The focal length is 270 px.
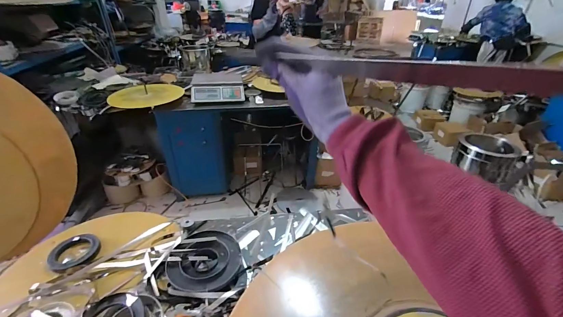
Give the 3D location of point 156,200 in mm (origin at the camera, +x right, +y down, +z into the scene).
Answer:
(-880, 292, 1915)

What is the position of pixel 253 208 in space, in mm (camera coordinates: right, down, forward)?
(-198, 362, 1958)

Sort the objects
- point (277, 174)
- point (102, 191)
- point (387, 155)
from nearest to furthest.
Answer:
point (387, 155) < point (102, 191) < point (277, 174)

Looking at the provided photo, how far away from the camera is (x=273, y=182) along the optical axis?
2189 millimetres

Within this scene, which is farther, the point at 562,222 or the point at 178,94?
the point at 562,222

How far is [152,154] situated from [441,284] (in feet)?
6.531

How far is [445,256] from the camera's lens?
0.727 ft

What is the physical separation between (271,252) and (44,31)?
2143 mm

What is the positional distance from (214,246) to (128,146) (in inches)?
57.81

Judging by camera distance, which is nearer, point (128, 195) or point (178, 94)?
point (178, 94)

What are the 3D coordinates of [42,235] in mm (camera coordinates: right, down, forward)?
(-1317, 422, 1505)

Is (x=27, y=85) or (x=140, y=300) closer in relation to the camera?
(x=140, y=300)

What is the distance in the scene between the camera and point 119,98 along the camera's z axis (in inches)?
64.12

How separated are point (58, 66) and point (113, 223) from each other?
5.340ft

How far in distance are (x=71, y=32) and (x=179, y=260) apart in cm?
221.3

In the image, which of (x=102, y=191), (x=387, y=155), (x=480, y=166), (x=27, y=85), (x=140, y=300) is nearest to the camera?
(x=387, y=155)

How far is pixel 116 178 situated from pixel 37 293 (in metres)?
1.378

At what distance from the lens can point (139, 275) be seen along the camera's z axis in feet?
2.263

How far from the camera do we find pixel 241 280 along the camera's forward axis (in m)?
0.680

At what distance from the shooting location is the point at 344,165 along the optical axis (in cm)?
28.6

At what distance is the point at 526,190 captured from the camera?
87.01 inches

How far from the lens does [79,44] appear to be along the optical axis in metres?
2.082

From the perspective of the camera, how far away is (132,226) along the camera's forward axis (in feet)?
2.888
